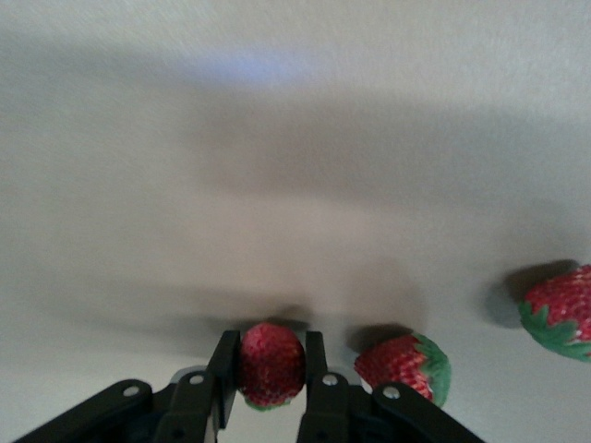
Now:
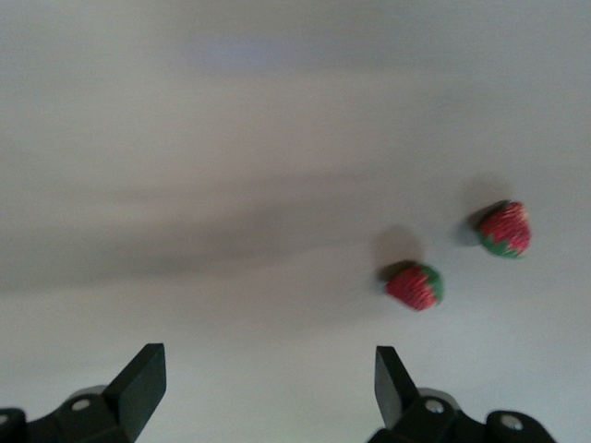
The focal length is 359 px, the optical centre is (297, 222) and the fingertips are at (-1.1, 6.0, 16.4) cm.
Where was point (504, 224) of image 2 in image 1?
[569, 294]
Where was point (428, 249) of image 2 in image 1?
[435, 315]
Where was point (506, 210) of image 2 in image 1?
[576, 274]
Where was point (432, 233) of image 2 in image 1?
[445, 288]
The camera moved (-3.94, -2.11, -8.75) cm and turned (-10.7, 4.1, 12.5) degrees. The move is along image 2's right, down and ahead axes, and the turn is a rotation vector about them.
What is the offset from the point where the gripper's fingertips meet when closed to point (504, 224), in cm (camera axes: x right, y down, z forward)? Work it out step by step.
Same point in image 1: (569, 294)
Lens distortion: small
Without the rotation = (569, 294) rotated by (10.7, -4.1, -12.5) degrees = (531, 170)
Parallax in y = 170 - 224 = -54 px
Pixels from centre = 170 - 222 = -52 px
Depth = (focal length * move down - pixels from centre * move ahead) / parallax = (359 * (-2.11) - (-52) * (-8.75)) / (-54) = (-757.49 - 455) / (-54) = -1212.49 / (-54) = 22.5 cm
Right of the camera = (x - centre x) * depth / focal length = (504 - 297) * 22.5 / 359 = 13.0 cm
Down from the camera = (y - centre y) * depth / focal length = (224 - 222) * 22.5 / 359 = 0.1 cm
From the fingertips = (right, down, depth) - fingertips = (13.0, 0.1, 22.5) - (-1.1, 6.0, 16.4) = (14.1, -5.9, 6.1) cm
Between the fingers? no
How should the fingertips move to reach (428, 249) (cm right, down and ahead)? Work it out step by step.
Same point in image 1: (435, 315)
Lens distortion: small
Without the rotation = (435, 315) rotated by (10.7, -4.1, -12.5) degrees = (413, 218)
Parallax in y = 218 - 249 = -31 px
Pixels from centre = 218 - 222 = -4 px
Depth = (focal length * move down - pixels from centre * move ahead) / parallax = (359 * (-2.11) - (-4) * (-8.75)) / (-31) = (-757.49 - 35) / (-31) = -792.49 / (-31) = 25.6 cm
Right of the camera = (x - centre x) * depth / focal length = (428 - 297) * 25.6 / 359 = 9.3 cm
Down from the camera = (y - centre y) * depth / focal length = (249 - 222) * 25.6 / 359 = 1.9 cm
From the fingertips = (right, down, depth) - fingertips = (9.3, 1.9, 25.6) - (-1.1, 6.0, 16.4) = (10.4, -4.1, 9.2) cm
Between the fingers? no
